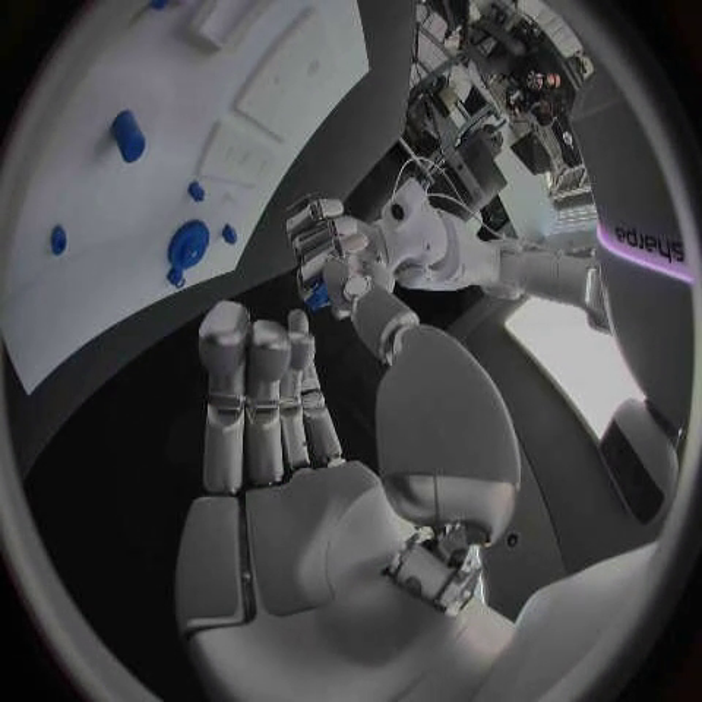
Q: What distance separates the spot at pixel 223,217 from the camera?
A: Estimated at 22.3cm.
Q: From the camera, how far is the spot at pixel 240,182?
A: About 20.1cm.
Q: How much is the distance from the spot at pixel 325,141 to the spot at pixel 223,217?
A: They're about 21.3cm apart.
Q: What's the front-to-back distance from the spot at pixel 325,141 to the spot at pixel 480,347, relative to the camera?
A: Looks like 189.0cm.
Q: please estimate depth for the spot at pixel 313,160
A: Roughly 30.4cm from the viewpoint.
